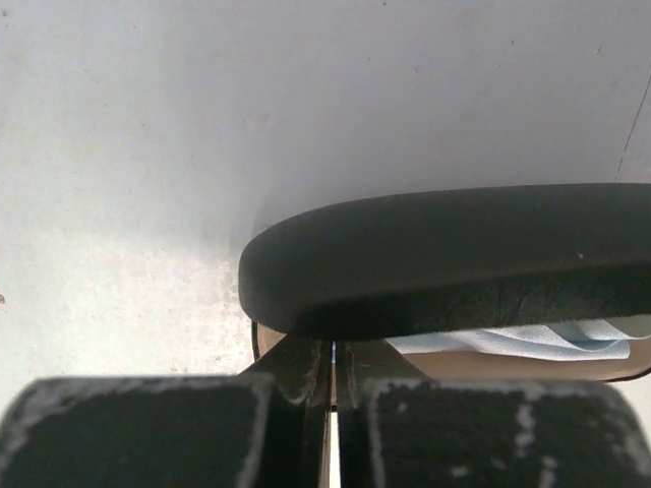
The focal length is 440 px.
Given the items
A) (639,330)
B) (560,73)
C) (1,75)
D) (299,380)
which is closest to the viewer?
(299,380)

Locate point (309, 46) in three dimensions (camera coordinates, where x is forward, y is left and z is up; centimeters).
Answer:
(11.4, 0.4, 5.2)

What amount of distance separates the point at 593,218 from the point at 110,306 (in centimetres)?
14.0

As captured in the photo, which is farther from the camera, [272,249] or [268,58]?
[268,58]

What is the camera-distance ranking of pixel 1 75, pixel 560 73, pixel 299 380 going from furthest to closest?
1. pixel 560 73
2. pixel 1 75
3. pixel 299 380

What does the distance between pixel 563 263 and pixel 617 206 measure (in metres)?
0.024

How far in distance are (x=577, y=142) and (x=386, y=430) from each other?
144mm

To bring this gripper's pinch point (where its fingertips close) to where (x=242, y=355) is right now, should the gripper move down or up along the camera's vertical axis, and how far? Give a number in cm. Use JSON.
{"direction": "down", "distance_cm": 2.4}

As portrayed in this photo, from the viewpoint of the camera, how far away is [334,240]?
85 mm

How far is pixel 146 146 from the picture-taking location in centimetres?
12.1

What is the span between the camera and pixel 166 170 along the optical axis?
12.5 cm

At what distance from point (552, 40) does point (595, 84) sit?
0.023 meters

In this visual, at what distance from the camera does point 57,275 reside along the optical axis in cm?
13.6

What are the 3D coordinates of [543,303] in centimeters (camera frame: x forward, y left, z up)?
(7.6, -3.9, -1.1)

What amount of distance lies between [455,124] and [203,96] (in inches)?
2.88

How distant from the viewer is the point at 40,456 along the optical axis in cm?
3.1

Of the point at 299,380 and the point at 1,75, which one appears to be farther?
the point at 1,75

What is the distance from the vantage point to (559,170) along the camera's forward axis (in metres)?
0.146

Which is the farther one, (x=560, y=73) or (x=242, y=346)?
(x=242, y=346)

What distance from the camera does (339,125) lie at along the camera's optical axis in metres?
0.126

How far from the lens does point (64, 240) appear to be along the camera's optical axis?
13.1cm

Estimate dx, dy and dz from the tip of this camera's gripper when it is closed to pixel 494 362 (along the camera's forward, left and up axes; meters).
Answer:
(0.018, -0.063, -0.028)

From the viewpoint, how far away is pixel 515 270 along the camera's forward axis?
7.5 cm

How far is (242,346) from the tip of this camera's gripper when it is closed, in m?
0.042

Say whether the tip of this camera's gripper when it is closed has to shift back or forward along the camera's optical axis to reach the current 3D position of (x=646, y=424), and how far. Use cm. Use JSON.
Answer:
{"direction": "forward", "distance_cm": 9.5}

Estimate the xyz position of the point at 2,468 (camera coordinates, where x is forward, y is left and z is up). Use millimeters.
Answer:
(31, 22, -16)

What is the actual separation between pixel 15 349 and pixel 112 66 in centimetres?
10.1
